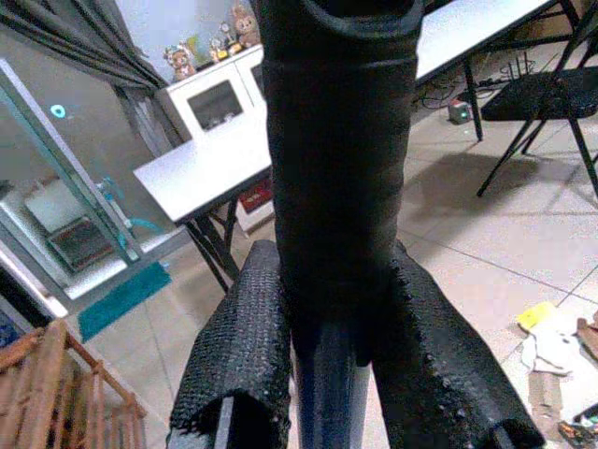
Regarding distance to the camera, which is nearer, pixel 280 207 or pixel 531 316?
pixel 280 207

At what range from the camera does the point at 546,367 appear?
0.92 metres

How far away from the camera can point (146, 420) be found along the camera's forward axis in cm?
126.9

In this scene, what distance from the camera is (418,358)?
62mm

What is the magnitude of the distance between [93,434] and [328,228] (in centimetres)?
123.9

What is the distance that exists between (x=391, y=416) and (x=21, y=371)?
1.19 meters

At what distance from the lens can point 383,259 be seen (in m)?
0.07

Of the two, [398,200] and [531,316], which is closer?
[398,200]

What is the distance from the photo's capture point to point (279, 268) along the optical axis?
7.8 centimetres

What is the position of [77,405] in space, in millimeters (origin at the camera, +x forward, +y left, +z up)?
(1182, 698, -581)

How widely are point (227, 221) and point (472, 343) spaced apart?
898 millimetres

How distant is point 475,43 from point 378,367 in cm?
119.2

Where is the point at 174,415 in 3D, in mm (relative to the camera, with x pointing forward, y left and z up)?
(58, 19, -30)

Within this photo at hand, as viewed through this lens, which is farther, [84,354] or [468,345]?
[84,354]

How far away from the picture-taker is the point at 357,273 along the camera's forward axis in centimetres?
6.6

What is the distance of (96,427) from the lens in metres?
1.03

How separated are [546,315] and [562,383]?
0.18 meters

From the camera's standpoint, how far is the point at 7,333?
1.25 metres

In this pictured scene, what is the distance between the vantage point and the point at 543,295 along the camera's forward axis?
110.5 cm

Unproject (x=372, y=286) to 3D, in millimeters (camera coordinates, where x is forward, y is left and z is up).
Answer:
(70, -13, -12)

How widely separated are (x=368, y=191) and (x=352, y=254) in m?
0.01
